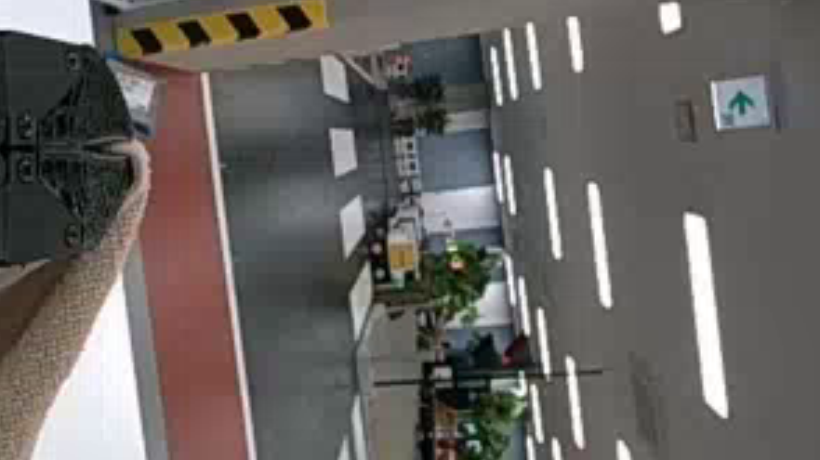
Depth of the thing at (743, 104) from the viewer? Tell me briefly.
Approximately 273 cm.

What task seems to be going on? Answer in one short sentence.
The gripper seems to be being carried through an indoor space, with no clear handling task visible.

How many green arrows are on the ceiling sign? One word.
One

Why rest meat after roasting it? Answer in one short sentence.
Resting lets the juices settle so that less runs out when the meat is cut.

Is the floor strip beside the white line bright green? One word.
No

